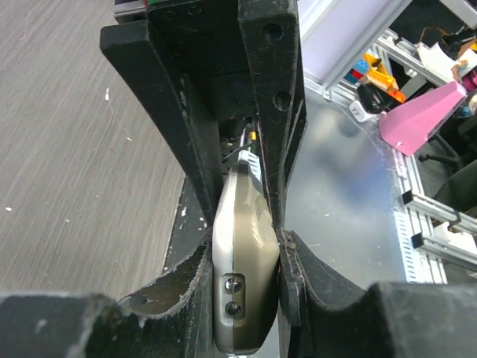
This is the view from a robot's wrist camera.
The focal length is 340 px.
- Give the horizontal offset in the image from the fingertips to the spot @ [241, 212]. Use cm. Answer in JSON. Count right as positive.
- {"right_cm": -0.3}
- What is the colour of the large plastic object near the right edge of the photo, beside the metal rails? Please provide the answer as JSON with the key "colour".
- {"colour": "pink"}
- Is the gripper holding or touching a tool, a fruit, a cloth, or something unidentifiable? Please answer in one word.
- Unidentifiable
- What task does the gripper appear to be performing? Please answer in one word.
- Grasping
